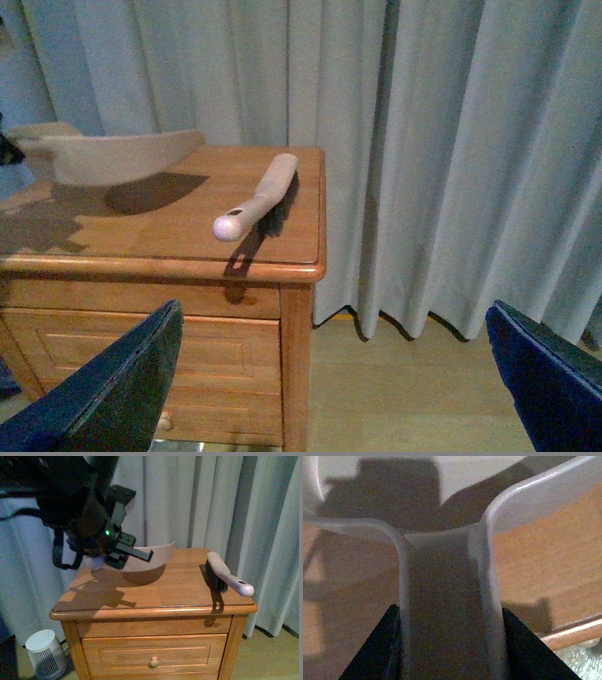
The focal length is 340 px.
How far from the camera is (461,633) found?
9.4 cm

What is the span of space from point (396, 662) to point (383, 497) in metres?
0.135

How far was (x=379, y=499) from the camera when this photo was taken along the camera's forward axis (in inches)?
7.79

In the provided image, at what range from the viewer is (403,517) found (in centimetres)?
19.1

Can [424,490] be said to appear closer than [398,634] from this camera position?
No

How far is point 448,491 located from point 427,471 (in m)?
0.020

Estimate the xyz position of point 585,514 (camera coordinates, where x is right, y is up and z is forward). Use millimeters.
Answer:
(86, 35, 226)

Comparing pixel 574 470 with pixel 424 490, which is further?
pixel 424 490

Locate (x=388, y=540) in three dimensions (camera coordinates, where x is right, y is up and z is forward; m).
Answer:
(-0.021, 0.009, 0.110)

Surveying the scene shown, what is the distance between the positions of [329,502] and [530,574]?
0.135 m

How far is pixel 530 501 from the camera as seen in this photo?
106mm

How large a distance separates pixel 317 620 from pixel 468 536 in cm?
18.8

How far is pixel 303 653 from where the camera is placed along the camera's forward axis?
0.249 metres

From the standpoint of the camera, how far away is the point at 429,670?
8.9 cm

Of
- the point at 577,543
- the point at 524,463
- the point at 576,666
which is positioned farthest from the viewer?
the point at 576,666

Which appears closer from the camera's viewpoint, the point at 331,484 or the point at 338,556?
the point at 331,484

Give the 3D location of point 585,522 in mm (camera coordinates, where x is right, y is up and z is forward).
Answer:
(85, 30, 225)

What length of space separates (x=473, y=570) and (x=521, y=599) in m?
0.127

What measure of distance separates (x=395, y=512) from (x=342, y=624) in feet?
0.340

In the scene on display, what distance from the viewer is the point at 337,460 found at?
0.692 ft

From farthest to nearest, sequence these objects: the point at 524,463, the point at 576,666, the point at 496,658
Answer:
the point at 576,666
the point at 524,463
the point at 496,658

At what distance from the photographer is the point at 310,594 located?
259 mm

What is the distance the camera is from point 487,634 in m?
0.086
